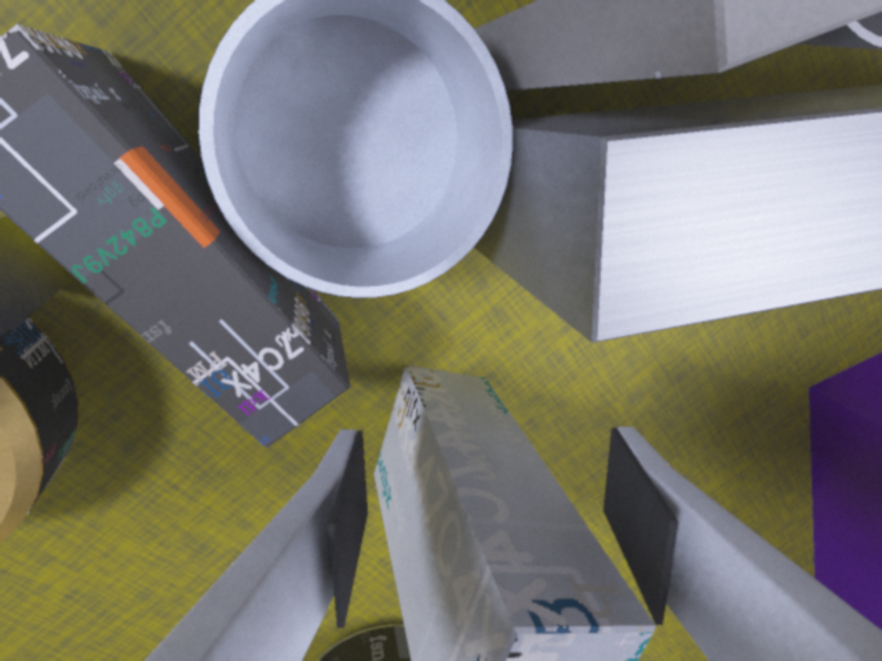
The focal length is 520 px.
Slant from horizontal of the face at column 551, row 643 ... 0 degrees
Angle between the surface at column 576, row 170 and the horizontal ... 90 degrees
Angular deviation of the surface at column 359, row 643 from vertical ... 0 degrees
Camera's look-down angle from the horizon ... 63 degrees
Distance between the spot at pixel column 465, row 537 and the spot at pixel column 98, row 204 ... 0.103 meters
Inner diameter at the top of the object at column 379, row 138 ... 0.064 meters
